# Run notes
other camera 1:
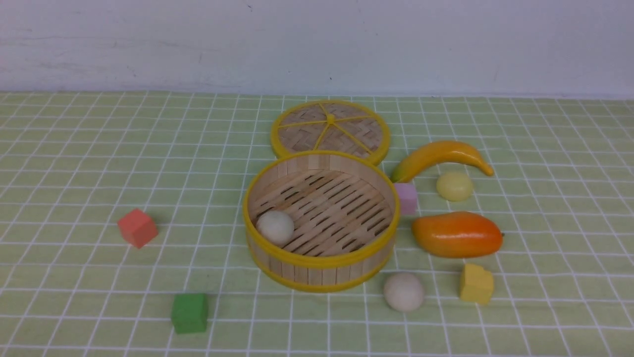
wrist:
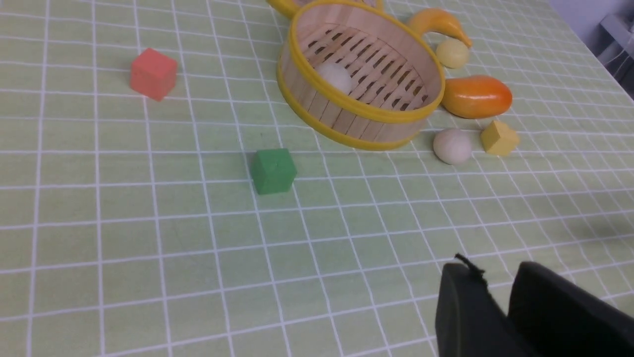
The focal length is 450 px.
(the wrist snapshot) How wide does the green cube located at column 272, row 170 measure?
roughly 5.1cm
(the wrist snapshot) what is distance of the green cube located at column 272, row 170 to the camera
roughly 47.6cm
